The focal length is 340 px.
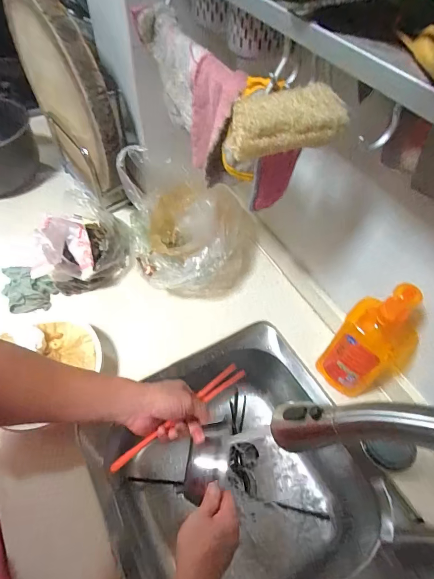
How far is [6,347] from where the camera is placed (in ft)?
1.241

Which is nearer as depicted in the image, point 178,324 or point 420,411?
point 420,411

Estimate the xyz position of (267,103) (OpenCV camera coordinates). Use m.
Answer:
(0.045, -0.167, 0.307)

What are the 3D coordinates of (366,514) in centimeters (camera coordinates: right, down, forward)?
(29.3, 44.2, 67.3)

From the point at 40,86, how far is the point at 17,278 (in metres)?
0.436

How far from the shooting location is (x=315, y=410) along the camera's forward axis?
0.291 metres

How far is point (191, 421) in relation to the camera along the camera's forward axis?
0.519m

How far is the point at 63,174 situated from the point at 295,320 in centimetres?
73.3

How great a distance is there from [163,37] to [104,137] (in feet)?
0.634

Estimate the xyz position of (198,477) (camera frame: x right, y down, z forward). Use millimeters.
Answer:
(-28, 288, 525)

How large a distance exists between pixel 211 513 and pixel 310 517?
332mm

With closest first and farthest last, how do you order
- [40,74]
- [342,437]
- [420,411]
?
1. [420,411]
2. [342,437]
3. [40,74]

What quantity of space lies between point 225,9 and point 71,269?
0.478 meters

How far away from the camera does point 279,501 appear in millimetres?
688

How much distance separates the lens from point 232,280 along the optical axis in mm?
736

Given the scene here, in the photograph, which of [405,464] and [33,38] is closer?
[405,464]

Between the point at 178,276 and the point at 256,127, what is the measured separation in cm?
37.4

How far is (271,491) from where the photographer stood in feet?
2.289

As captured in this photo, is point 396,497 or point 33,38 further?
point 33,38

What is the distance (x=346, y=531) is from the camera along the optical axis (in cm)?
65.8

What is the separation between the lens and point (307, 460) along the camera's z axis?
2.452ft

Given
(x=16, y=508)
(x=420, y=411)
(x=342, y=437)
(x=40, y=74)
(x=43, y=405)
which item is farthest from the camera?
(x=40, y=74)

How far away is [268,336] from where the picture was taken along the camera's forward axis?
0.678 m
